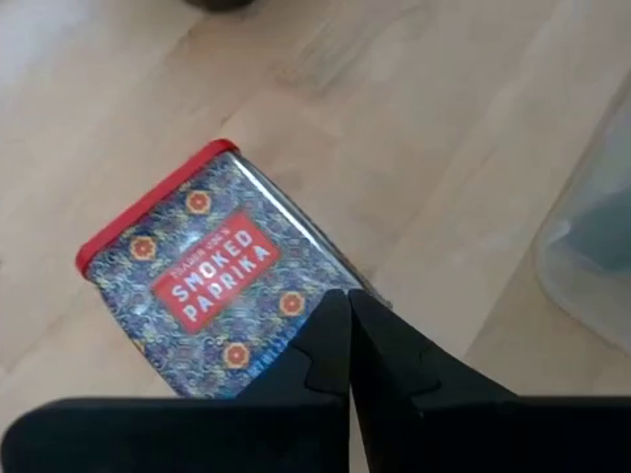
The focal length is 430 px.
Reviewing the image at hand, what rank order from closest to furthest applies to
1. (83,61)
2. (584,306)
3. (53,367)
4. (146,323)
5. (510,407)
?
(510,407)
(146,323)
(53,367)
(584,306)
(83,61)

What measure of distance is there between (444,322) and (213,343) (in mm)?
95

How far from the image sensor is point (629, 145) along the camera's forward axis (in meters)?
0.204

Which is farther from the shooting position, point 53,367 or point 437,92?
point 437,92

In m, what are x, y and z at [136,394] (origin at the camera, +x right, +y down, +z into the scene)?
(-0.068, 0.060, 0.157)

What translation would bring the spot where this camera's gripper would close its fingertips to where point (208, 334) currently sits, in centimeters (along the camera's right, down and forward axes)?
(-3.9, 0.9, 1.8)

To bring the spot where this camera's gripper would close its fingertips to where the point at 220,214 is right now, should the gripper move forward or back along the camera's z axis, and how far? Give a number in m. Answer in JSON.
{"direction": "forward", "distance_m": 0.028}

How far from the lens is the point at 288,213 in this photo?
0.140m

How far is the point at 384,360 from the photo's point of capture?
2.70 inches

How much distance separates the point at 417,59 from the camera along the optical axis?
21.1 cm

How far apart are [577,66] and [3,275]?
0.281 m

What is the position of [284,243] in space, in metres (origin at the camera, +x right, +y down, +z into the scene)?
(-0.010, 0.002, 0.137)

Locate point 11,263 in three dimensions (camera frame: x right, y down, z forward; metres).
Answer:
(-0.125, 0.011, 0.169)

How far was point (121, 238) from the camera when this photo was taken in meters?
0.133

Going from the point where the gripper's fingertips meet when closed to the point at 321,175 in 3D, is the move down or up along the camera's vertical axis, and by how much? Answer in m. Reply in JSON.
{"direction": "up", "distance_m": 0.047}

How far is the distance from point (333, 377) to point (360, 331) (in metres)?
0.021

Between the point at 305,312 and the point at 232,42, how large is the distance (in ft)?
0.482

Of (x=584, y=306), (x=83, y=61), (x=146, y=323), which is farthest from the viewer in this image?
(x=83, y=61)

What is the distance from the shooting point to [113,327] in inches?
6.46

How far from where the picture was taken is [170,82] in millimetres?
199

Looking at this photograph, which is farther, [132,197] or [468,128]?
[468,128]

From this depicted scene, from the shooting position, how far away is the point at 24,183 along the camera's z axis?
0.588 feet

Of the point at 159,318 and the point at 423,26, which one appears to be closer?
the point at 159,318

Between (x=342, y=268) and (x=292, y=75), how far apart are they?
0.374ft

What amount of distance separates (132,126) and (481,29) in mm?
179

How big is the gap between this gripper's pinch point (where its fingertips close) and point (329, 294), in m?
0.012

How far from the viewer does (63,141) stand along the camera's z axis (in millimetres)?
186
